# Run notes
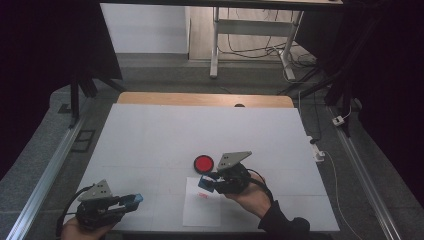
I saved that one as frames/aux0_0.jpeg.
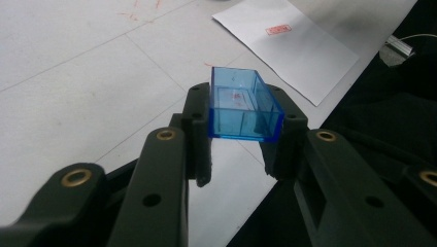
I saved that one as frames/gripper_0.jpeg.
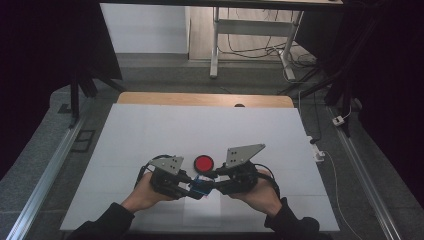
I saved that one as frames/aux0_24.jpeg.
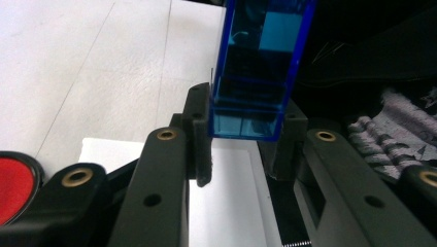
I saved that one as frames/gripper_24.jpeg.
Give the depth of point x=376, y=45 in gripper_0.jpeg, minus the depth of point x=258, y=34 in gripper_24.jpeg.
223 mm
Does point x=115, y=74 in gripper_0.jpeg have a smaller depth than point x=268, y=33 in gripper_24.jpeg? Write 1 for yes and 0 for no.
0
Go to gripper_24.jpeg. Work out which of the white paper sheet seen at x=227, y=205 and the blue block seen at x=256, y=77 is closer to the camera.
the blue block
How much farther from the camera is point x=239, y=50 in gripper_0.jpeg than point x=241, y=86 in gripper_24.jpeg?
158 mm
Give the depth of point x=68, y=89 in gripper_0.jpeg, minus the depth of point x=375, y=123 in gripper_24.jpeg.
-121 mm
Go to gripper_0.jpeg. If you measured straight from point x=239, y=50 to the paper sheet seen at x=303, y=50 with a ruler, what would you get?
80 mm
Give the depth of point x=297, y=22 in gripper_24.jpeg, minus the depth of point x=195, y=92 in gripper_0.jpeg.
-34 mm
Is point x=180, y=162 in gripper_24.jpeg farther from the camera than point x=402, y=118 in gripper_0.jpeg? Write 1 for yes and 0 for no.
0
